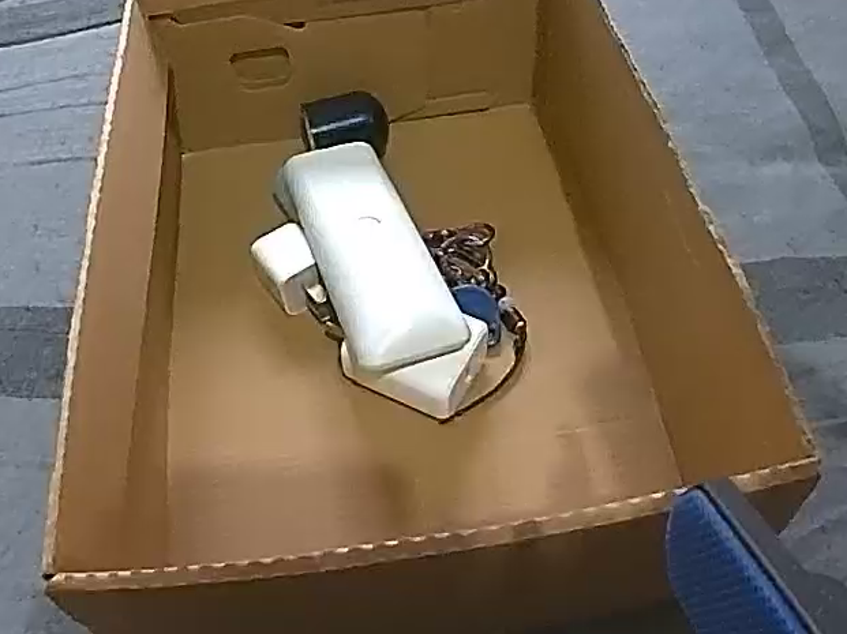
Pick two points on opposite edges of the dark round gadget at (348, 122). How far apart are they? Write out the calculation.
Physical size ≈ 4.5 cm
Edges: (300, 116), (388, 127)
Size in the image = √((388 − 300)² + (127 − 116)²) = 89 px
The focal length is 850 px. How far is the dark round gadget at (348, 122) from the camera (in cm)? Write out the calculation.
Depth = focal length × physical size / size in the image = 850 × 4.5 / 89 = 43.0 cm
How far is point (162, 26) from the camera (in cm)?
41.1
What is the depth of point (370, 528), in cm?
32.4
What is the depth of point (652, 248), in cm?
32.0
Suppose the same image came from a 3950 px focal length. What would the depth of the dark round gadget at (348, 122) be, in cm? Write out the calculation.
Depth = focal length × physical size / size in the image = 3950 × 4.5 / 89 = 199.7 cm
